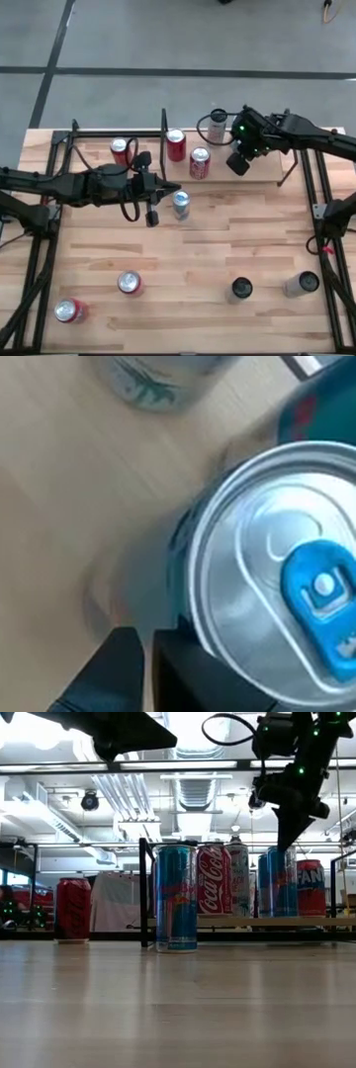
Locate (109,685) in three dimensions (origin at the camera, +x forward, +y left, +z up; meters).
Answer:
(0.079, 0.009, -0.021)

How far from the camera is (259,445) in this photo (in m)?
0.20

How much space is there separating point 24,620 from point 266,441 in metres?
0.11

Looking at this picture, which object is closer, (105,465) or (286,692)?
(286,692)

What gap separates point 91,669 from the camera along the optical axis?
0.08 meters

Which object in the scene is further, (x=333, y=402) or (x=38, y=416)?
(x=38, y=416)

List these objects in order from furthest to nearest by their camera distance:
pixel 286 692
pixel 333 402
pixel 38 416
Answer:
pixel 38 416
pixel 333 402
pixel 286 692

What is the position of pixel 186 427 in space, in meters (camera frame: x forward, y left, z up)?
(0.249, -0.003, 0.044)

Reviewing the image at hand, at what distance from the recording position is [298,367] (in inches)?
11.73

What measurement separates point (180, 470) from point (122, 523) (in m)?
0.03

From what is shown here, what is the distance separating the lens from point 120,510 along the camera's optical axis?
0.774ft

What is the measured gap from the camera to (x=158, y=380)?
0.21m

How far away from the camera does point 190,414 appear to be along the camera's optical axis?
0.821 ft

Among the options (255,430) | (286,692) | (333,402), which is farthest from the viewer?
(255,430)

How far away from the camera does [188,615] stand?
100 mm

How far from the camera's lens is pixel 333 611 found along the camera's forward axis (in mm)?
109

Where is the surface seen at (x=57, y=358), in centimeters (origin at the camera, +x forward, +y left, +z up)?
(23.7, 5.0, 7.1)

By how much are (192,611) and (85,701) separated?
31 mm

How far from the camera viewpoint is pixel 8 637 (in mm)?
217

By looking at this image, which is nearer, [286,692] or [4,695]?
[286,692]

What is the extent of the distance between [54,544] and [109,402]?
63mm

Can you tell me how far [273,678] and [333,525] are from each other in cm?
3.1

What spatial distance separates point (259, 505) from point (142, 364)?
11.4 centimetres
